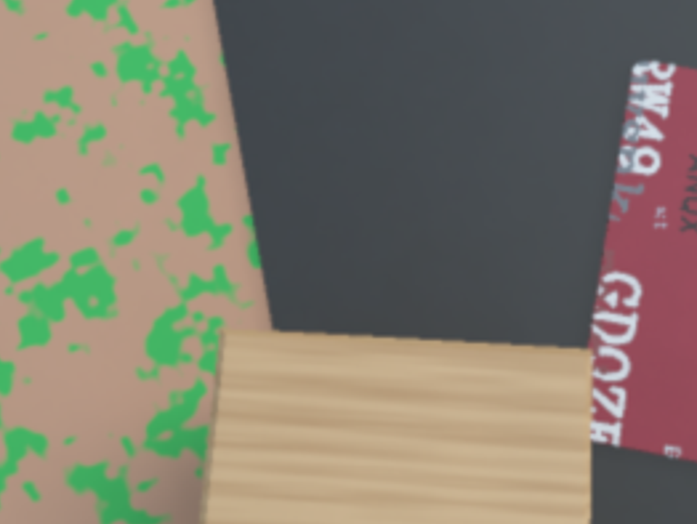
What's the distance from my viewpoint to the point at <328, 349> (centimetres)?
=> Around 16.6cm.
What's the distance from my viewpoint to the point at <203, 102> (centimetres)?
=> Around 24.5cm.
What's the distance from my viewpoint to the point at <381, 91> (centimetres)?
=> Around 24.2cm.
